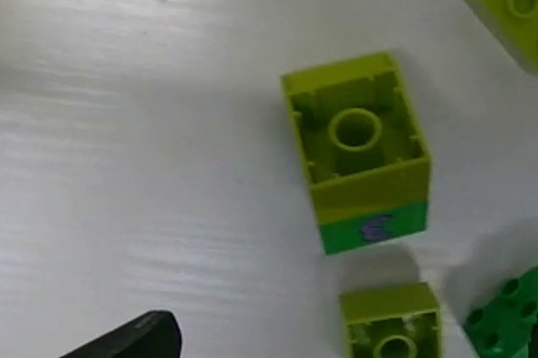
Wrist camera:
Q1. If I flick the lime brick at column 390, row 322 sideways toward whichever left-or-right border of the image is farthest, does it go left or right?
A1. left

Q2. To centre the lime brick at column 390, row 322 in the frame, would a left or right pan of the camera help?
A2. right

